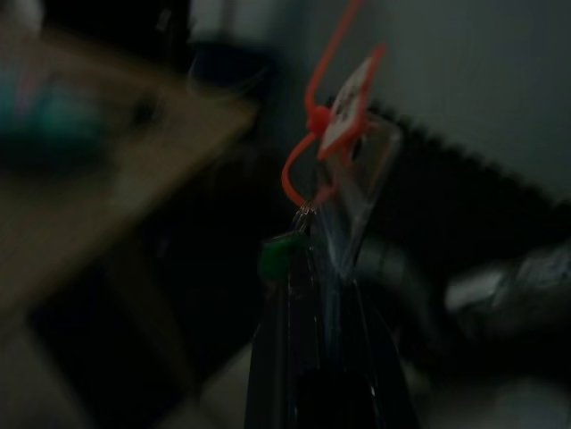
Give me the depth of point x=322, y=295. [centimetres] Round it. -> 8 centimetres
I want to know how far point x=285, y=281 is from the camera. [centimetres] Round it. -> 8 centimetres
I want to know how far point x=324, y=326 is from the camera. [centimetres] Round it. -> 7 centimetres
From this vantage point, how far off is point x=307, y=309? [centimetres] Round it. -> 8 centimetres
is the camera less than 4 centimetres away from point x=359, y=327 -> no
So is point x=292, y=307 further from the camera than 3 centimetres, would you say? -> yes
